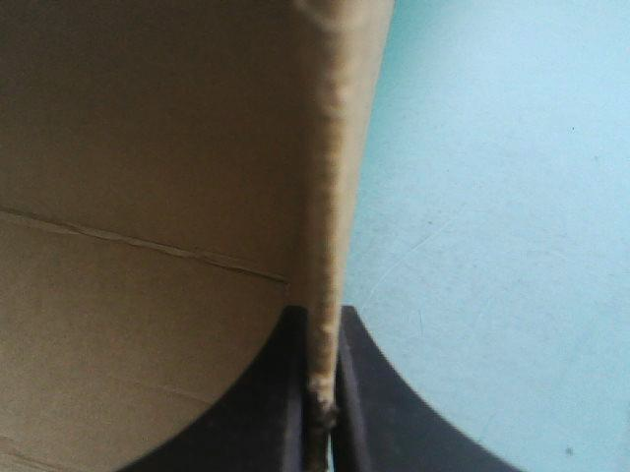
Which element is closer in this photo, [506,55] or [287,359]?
[287,359]

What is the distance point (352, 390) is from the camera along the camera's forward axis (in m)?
0.082

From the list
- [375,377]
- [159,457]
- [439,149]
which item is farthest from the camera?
[439,149]

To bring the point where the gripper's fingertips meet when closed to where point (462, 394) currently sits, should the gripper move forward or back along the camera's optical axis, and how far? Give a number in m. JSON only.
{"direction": "forward", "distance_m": 0.085}

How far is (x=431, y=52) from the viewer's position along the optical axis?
1.075ft

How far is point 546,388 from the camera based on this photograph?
0.689 feet

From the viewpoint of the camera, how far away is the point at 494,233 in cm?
25.2

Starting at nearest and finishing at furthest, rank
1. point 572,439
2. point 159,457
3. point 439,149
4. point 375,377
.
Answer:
point 159,457
point 375,377
point 572,439
point 439,149

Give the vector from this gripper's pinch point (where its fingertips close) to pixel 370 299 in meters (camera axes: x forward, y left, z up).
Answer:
(0.107, -0.025, -0.009)

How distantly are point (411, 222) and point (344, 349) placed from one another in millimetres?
166

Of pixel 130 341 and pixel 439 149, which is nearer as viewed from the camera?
pixel 130 341

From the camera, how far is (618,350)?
22.1cm

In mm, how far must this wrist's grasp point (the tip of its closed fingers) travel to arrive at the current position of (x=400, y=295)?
116

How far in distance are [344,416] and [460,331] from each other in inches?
6.27

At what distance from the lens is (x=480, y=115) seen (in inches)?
11.71

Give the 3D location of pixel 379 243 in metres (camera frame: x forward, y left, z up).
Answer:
(0.246, -0.033, -0.015)

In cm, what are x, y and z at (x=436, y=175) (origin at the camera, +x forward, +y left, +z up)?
(27.1, -6.8, 2.1)

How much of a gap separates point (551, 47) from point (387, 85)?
0.123 meters

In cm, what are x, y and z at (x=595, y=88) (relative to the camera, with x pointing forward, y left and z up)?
(31.5, -18.0, 8.0)

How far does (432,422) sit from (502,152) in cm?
23.7

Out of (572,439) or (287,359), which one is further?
(572,439)

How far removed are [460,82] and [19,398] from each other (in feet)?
0.945

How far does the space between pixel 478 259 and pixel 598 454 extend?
9.3 centimetres

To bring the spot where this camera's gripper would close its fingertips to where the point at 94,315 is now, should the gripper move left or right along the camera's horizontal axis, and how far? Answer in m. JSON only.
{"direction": "left", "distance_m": 0.093}

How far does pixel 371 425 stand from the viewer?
7.1 cm

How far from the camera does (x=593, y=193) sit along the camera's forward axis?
26.9 cm

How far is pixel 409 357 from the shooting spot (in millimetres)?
215
